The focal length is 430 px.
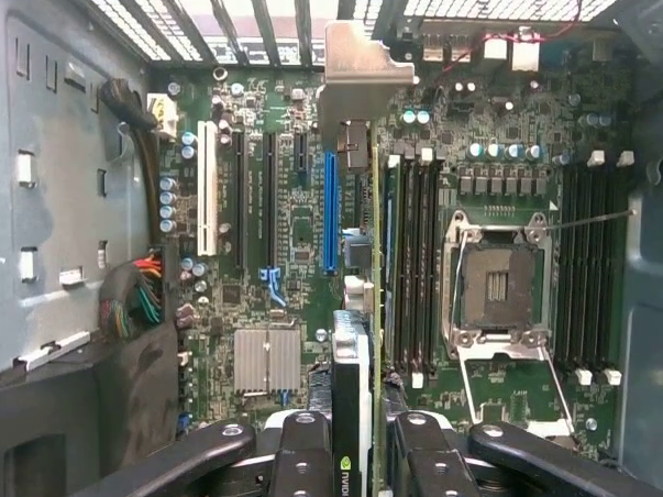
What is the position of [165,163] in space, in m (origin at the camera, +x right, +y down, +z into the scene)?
(-0.111, -0.057, 0.289)

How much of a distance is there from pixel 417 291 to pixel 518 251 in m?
0.075

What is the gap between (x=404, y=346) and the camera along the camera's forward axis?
29.7 centimetres

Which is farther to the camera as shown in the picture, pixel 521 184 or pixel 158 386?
pixel 521 184

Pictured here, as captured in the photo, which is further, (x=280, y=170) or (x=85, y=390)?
(x=280, y=170)

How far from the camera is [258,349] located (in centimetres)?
29.2

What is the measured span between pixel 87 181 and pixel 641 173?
33.9cm

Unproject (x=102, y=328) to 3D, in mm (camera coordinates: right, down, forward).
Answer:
(-120, 42, 225)

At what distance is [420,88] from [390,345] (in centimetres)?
17.5

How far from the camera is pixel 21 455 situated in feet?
0.523

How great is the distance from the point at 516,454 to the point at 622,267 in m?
0.272

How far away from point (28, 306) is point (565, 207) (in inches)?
12.35

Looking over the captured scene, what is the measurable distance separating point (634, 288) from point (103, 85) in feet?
1.158

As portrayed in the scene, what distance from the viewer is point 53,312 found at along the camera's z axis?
18.8 centimetres

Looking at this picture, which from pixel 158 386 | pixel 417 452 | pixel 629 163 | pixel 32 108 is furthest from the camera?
pixel 629 163

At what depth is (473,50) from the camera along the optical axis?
0.898 ft

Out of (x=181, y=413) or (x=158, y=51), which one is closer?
(x=158, y=51)

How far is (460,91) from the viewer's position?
28.8 centimetres

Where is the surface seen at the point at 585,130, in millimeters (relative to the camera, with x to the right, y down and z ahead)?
(175, -81, 296)

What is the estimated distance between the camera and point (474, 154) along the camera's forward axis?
287 mm

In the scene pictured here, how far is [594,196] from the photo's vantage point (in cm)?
29.5

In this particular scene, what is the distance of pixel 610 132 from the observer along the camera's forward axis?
0.294 m

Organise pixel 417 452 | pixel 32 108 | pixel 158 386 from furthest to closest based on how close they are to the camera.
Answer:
pixel 158 386 → pixel 32 108 → pixel 417 452
